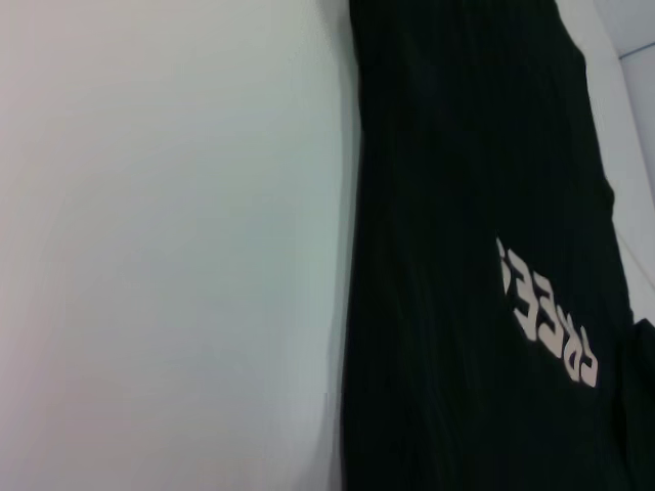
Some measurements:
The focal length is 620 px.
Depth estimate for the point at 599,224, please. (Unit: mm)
618 mm
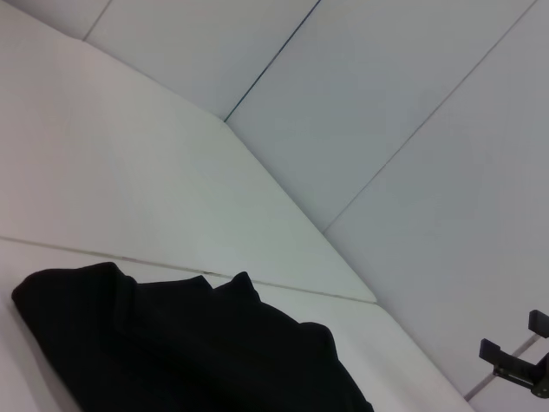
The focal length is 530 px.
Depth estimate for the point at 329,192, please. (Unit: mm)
1076 mm
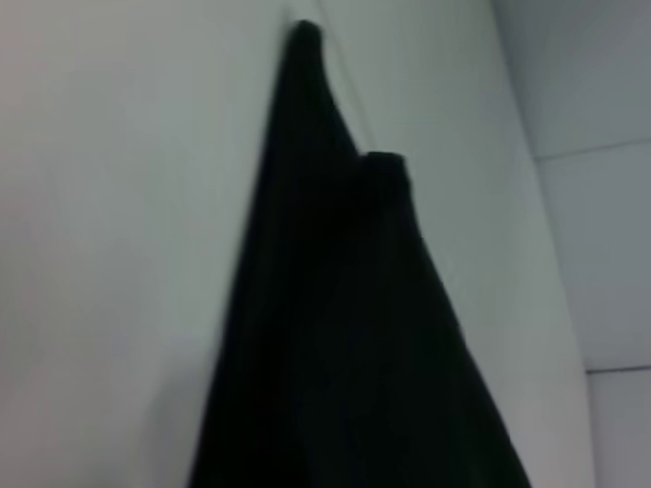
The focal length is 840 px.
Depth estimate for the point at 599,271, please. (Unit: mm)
1182 mm
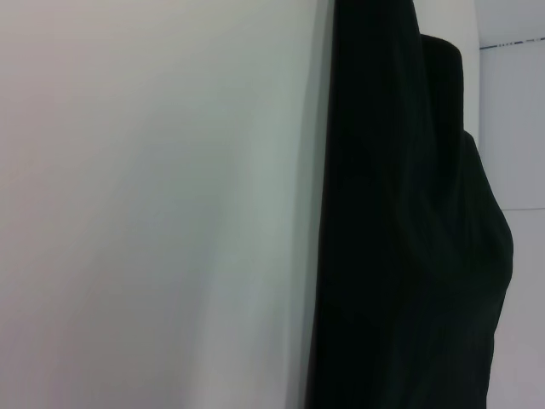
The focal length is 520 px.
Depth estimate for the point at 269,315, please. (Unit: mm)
173 mm
